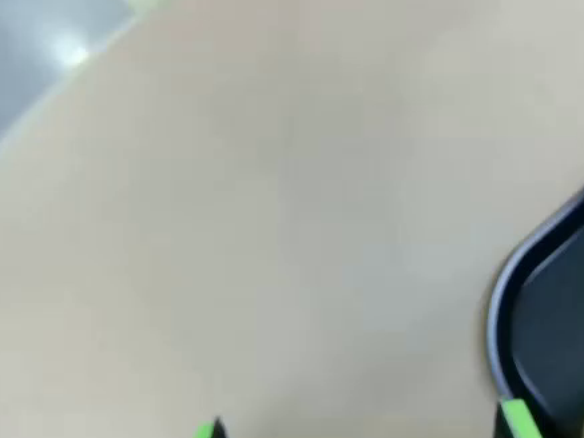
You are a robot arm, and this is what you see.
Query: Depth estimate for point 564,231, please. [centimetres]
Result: about 23 cm
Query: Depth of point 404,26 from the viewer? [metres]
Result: about 0.27 m
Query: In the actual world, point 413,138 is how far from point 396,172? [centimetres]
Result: about 2 cm
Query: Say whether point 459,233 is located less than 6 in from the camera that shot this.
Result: nope
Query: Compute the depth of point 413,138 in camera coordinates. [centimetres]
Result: about 25 cm
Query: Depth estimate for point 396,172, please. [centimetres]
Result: about 25 cm
